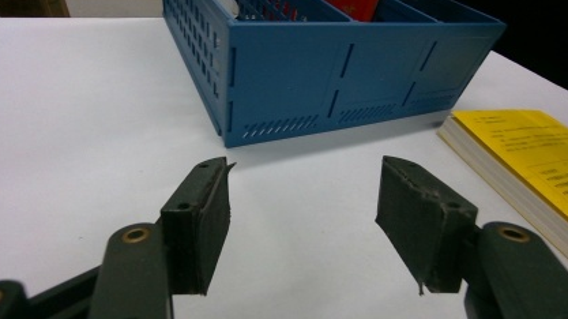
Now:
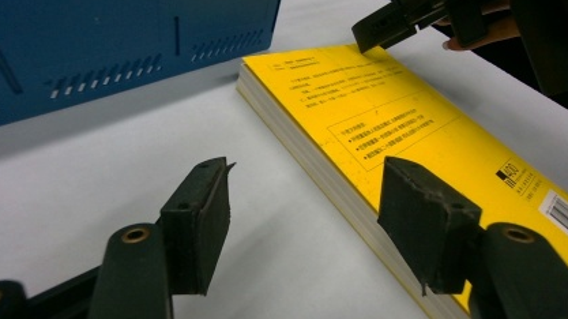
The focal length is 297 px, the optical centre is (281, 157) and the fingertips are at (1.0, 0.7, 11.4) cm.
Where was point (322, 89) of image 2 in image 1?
[514, 140]
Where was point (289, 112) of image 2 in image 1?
[494, 152]
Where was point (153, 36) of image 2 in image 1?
[398, 92]
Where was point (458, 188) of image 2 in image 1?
out of view
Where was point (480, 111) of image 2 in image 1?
out of view
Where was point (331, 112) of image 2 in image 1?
[527, 157]
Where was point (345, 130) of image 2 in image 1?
[542, 171]
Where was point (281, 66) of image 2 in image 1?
[478, 120]
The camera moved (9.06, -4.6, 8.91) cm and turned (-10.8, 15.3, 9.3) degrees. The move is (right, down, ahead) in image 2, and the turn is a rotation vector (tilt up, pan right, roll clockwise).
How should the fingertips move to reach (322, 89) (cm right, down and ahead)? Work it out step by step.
In image 1: (514, 140)
Lens distortion: small
With the camera's turn undone = (514, 140) rotated by (10.8, -15.3, -9.3) degrees = (403, 62)
Shift in x = 403 - 322 = 81 px
Pixels from centre = 403 - 281 = 122 px
Depth = (focal length · move right - pixels from centre · move ahead) / shift = (297 · 9.06 - 122 · 8.91) / 81 = (2690.82 - 1087.02) / 81 = 1603.8 / 81 = 19.8 cm
Right of the camera = (x - centre x) · depth / focal length = (322 - 281) · 19.8 / 297 = 2.7 cm
Down from the camera = (y - centre y) · depth / focal length = (89 - 157) · 19.8 / 297 = -4.5 cm
Offset = (right, down, depth) - fingertips = (2.7, -4.5, 19.8) - (1.0, 0.7, 11.4) = (1.7, -5.2, 8.4) cm
Between the fingers? no
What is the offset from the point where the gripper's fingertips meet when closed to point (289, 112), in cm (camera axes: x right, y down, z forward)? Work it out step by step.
In image 1: (494, 152)
Lens distortion: small
With the camera's turn undone = (494, 152) rotated by (10.8, -15.3, -9.3) degrees = (388, 75)
Shift in x = 388 - 289 = 99 px
Pixels from centre = 388 - 281 = 107 px
Depth = (focal length · move right - pixels from centre · move ahead) / shift = (297 · 9.06 - 107 · 8.91) / 99 = (2690.82 - 953.37) / 99 = 1737.45 / 99 = 17.6 cm
Right of the camera = (x - centre x) · depth / focal length = (289 - 281) · 17.6 / 297 = 0.5 cm
Down from the camera = (y - centre y) · depth / focal length = (112 - 157) · 17.6 / 297 = -2.7 cm
Offset = (right, down, depth) - fingertips = (0.5, -2.7, 17.6) - (1.0, 0.7, 11.4) = (-0.5, -3.4, 6.2) cm
Between the fingers? no
